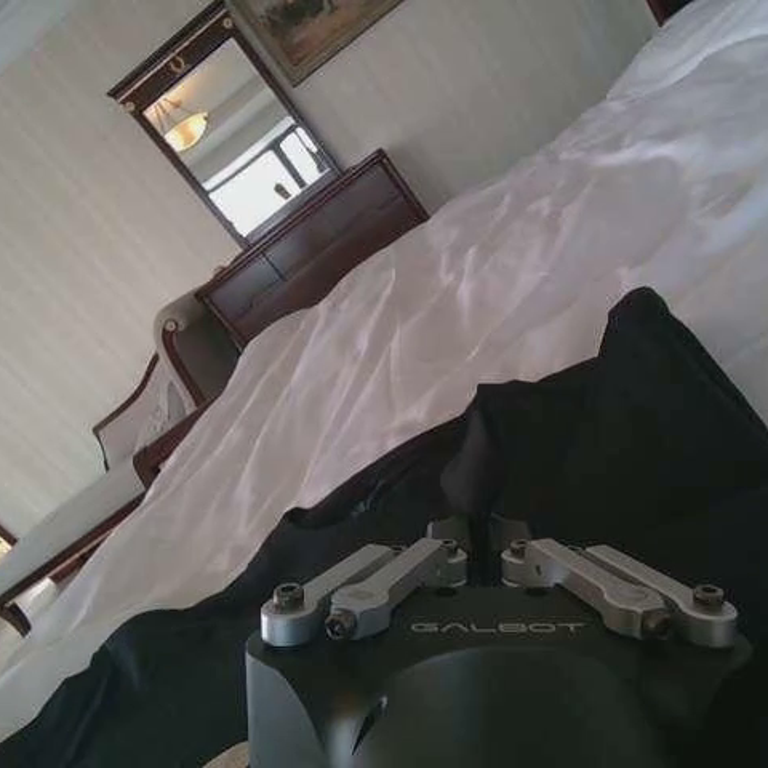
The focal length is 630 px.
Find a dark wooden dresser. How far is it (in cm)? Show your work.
Pixel: (368, 207)
Endpoints: (220, 321), (403, 182)
Apparent span = sqrt((403 - 220)**2 + (321 - 182)**2) = 230 px
Physical span ~ 111.8 cm
Depth = focal length * physical span / apparent span = 630 * 111.8 / 230 = 306.2 cm
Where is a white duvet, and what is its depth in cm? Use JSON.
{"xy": [767, 172], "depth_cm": 46.1}
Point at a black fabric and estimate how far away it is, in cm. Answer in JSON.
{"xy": [636, 452], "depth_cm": 28.8}
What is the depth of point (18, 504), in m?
3.759
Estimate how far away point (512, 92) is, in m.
3.286
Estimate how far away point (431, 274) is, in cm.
93.0
